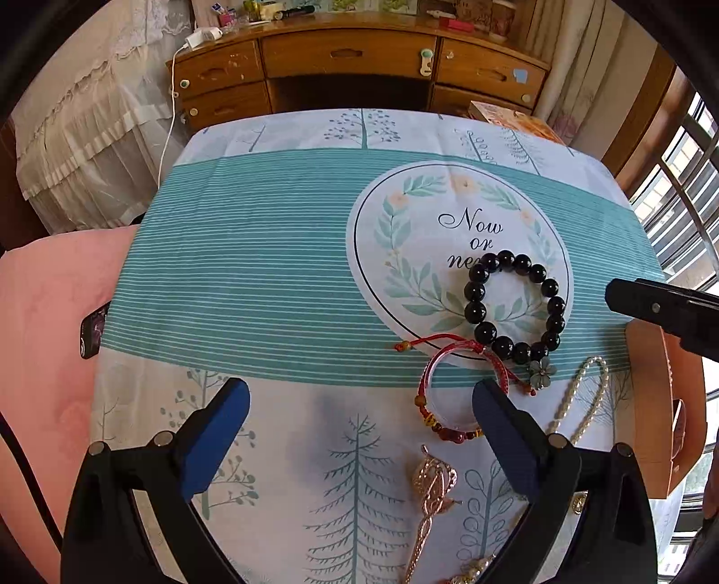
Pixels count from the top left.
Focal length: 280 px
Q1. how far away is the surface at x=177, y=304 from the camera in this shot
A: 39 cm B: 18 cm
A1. B

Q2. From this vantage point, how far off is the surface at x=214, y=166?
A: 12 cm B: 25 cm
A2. B

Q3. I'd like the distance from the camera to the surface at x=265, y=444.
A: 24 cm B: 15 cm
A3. B

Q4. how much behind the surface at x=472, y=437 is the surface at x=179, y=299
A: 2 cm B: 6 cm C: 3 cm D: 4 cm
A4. D

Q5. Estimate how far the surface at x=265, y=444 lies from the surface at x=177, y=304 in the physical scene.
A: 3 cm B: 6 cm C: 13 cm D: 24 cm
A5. C

